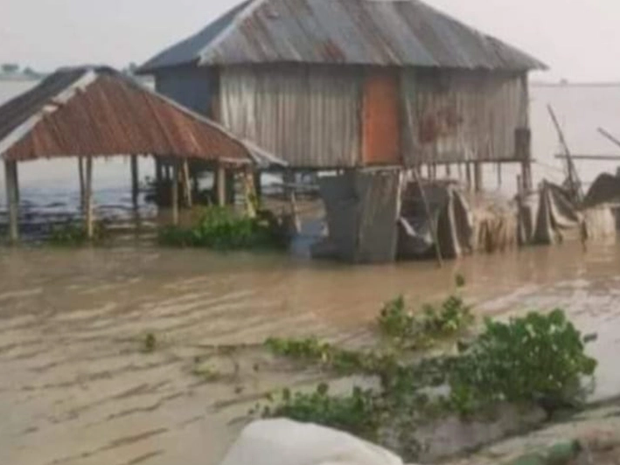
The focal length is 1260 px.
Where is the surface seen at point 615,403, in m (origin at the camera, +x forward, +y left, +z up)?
(9.95, -2.43, -1.36)

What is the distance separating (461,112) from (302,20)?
4184 mm

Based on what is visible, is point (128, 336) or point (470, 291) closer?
point (128, 336)

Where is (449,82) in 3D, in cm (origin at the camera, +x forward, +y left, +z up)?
(2734, -304, 326)

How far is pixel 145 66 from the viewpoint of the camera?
2773cm

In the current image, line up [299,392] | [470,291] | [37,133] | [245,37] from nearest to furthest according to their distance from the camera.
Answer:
[299,392], [470,291], [37,133], [245,37]

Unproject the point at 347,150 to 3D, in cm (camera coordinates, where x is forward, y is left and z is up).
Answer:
(2671, -79, 173)

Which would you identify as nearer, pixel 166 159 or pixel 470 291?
pixel 470 291

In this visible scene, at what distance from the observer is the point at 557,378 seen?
33.3ft

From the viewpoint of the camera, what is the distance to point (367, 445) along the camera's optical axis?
243 inches

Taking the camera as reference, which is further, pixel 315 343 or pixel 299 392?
pixel 315 343

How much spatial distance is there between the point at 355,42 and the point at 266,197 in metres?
7.49

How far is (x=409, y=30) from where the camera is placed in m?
27.2

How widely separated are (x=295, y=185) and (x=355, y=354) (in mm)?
16752

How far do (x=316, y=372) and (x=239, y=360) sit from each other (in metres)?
0.94

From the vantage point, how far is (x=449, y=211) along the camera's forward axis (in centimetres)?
2007

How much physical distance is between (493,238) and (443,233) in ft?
4.48

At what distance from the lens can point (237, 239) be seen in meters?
21.4

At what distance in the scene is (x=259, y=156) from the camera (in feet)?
77.2

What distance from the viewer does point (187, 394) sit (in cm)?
1097

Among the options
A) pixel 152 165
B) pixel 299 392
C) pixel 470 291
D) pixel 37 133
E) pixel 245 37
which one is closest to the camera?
pixel 299 392

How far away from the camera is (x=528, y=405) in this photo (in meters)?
10.0

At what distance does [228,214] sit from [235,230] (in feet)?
5.17
